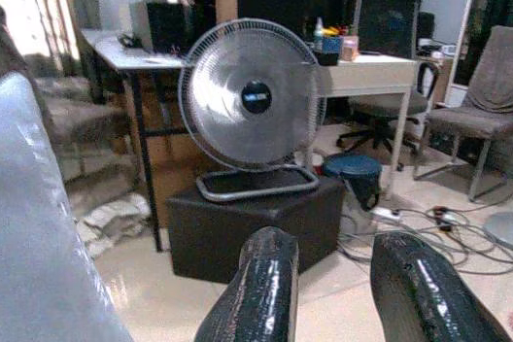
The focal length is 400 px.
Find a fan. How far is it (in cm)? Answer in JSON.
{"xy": [252, 106], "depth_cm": 109.9}
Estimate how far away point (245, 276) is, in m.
0.074
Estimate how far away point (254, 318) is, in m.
0.063
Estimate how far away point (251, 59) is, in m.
1.102
